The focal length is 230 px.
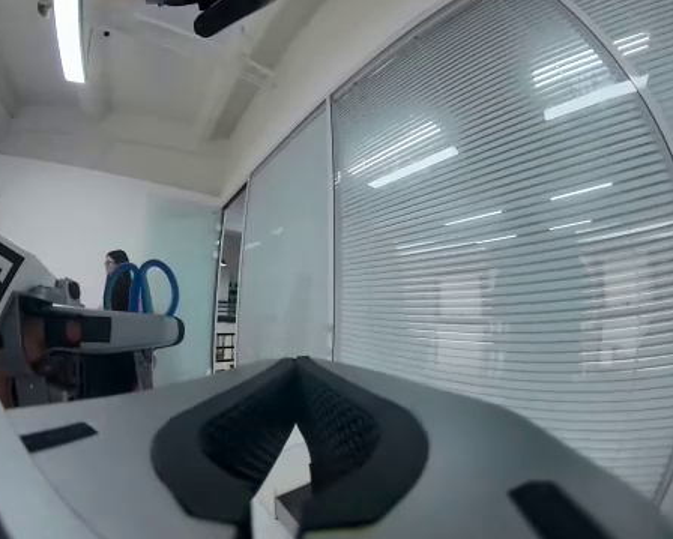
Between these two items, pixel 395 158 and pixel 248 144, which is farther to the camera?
pixel 248 144

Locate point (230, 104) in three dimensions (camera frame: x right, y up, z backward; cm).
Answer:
(-111.0, 183.3, -194.1)

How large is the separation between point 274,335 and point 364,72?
1.453 m

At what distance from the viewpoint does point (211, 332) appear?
217.5 cm

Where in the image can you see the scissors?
[141, 287]

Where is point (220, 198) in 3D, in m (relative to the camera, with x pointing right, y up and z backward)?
(-1.350, 0.826, -2.343)

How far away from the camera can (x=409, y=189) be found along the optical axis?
73.5 cm

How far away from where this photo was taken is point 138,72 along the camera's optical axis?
47.72 inches

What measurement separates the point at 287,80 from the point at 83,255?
98.71 inches

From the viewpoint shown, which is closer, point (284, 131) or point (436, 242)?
point (436, 242)

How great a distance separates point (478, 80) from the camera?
53.8 cm

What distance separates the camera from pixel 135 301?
0.147 meters

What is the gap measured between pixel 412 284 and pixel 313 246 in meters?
0.509

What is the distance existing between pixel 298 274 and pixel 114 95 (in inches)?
112.67

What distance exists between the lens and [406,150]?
29.30 inches

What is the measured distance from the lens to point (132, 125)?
166.9 centimetres

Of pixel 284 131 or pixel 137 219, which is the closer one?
pixel 284 131

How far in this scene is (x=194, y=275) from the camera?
2100mm
